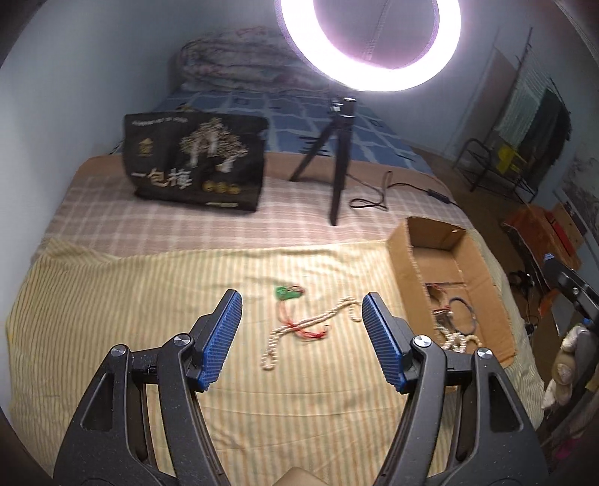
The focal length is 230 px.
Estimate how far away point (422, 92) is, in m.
1.37
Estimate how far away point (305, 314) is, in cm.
25.9
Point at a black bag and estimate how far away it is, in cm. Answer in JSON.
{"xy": [195, 160], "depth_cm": 29.0}
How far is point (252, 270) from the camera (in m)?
0.28
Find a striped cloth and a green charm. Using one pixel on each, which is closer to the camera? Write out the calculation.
Striped cloth: at (112, 299), depth ≈ 20.4 cm
Green charm: at (286, 292), depth ≈ 27.3 cm
Compare the depths: 20.4 < 27.3
Closer: striped cloth
